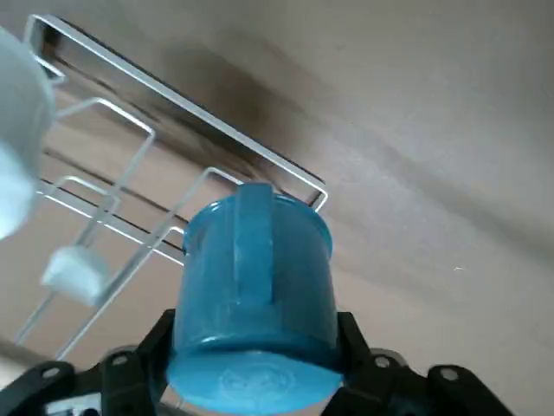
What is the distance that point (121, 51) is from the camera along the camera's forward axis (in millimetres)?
230

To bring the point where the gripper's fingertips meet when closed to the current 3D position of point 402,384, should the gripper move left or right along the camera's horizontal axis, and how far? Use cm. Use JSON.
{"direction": "right", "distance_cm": 4.4}

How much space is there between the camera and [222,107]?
0.245 m

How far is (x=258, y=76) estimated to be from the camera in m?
0.232

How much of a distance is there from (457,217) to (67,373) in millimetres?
279

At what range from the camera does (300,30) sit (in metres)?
0.216

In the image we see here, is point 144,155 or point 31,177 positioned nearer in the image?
point 31,177

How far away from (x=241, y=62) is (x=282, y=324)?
0.184 metres

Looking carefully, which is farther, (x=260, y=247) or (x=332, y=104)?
(x=332, y=104)

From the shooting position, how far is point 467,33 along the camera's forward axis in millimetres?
210

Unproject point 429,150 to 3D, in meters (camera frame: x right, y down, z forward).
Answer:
(0.113, -0.047, 0.250)

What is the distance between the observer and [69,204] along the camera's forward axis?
0.298 m

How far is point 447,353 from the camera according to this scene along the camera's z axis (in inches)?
14.22

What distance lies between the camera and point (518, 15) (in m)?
0.203

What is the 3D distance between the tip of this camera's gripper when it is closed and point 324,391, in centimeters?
4.3

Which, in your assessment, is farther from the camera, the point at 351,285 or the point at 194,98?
the point at 351,285

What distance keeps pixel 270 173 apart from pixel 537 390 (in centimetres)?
40.0

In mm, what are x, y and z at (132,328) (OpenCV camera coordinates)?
(-163, 129, 375)

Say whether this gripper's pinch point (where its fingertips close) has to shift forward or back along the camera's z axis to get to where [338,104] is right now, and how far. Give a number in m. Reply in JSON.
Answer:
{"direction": "forward", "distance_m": 0.082}

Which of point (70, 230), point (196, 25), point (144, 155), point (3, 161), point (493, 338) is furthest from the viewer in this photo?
point (493, 338)

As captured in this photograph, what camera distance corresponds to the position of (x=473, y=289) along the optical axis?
31.4cm

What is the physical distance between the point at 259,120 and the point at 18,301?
13.29 inches

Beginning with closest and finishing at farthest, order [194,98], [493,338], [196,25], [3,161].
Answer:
1. [3,161]
2. [196,25]
3. [194,98]
4. [493,338]

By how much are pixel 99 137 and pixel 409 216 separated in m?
0.258

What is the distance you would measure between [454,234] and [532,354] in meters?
0.191

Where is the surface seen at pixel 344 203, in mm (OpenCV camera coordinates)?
(55, -8, 277)

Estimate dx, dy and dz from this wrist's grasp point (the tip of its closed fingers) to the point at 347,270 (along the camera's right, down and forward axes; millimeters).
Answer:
(72, 3, 156)
